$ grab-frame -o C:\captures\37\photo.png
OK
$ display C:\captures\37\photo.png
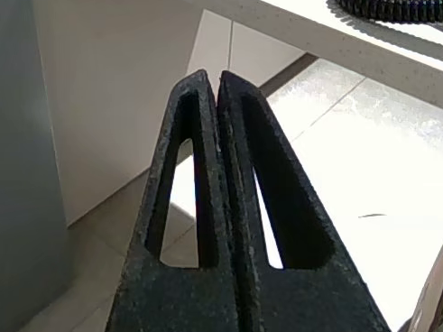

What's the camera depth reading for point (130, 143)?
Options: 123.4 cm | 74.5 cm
123.4 cm

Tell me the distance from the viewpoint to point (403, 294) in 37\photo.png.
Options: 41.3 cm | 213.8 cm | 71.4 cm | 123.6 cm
123.6 cm

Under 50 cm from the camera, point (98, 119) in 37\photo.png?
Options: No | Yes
No

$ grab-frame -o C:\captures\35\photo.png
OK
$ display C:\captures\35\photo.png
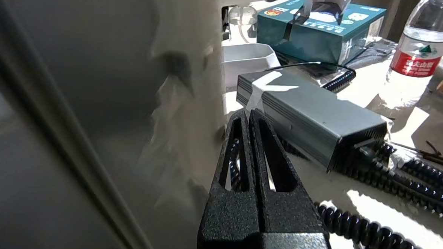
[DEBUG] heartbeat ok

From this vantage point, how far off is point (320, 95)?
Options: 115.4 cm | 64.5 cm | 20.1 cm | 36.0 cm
36.0 cm

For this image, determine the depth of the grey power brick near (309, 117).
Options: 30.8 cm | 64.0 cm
30.8 cm

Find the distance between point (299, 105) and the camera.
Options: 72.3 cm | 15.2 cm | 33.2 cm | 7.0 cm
33.2 cm

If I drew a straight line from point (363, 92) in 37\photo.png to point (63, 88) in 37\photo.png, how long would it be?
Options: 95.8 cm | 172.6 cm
95.8 cm

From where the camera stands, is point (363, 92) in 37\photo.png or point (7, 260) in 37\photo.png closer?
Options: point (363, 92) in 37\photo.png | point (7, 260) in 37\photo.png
point (7, 260) in 37\photo.png

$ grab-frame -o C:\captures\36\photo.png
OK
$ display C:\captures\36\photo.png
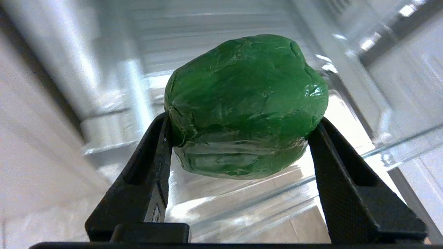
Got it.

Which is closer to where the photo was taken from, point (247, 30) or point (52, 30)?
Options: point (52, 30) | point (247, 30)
point (52, 30)

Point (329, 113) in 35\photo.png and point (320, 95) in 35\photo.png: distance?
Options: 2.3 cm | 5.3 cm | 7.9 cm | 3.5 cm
5.3 cm

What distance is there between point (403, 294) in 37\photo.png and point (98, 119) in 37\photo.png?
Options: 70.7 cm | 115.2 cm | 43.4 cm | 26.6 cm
70.7 cm

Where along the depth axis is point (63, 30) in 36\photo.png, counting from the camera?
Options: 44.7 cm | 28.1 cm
28.1 cm

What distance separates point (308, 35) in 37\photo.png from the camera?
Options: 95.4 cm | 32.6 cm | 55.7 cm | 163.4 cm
55.7 cm

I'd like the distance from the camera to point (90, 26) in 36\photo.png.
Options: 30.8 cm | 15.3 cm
30.8 cm

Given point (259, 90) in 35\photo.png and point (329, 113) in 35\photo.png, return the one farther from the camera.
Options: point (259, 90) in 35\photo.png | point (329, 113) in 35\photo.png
point (259, 90) in 35\photo.png

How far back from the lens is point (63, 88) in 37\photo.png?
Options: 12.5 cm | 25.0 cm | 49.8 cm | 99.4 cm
99.4 cm

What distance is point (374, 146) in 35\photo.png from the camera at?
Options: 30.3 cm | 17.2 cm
30.3 cm

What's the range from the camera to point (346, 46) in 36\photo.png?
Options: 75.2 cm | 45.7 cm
45.7 cm

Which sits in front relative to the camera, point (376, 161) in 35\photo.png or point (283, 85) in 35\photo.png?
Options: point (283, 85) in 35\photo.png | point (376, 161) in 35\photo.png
point (376, 161) in 35\photo.png

